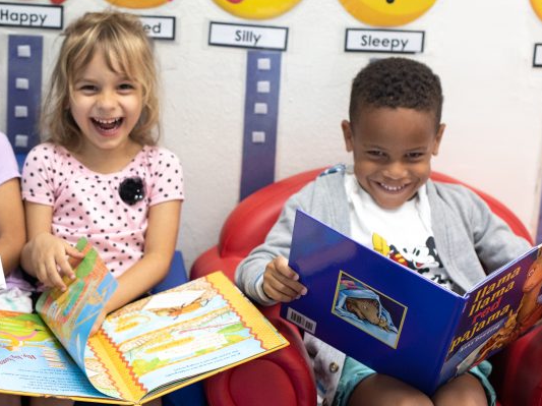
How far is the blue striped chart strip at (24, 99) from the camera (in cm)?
233.6
